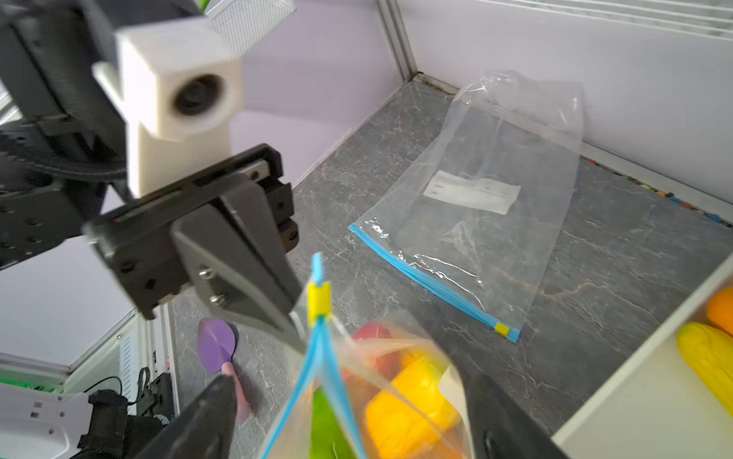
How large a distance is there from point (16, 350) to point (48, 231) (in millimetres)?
730

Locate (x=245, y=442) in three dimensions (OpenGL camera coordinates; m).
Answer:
(-0.173, -0.281, -0.436)

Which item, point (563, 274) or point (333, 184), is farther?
point (333, 184)

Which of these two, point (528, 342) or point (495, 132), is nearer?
point (528, 342)

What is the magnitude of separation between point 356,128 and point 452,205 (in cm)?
33.7

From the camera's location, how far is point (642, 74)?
1.110ft

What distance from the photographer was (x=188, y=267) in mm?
143

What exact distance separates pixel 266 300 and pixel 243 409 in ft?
1.319

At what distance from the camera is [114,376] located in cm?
60.6

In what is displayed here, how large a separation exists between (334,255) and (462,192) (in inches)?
8.94

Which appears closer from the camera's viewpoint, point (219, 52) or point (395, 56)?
point (219, 52)

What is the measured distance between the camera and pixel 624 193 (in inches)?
15.57

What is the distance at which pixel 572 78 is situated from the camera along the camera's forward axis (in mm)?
403

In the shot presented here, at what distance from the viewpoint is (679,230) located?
35.7 cm

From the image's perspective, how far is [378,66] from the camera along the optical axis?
0.665m

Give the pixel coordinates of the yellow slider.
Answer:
(319, 299)

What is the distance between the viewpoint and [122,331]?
0.663 metres

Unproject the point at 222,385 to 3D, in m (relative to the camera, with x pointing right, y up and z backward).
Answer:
(-0.041, -0.041, -0.087)

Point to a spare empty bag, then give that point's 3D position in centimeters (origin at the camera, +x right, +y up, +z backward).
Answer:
(478, 218), at (15.8, 1.5, -45.4)
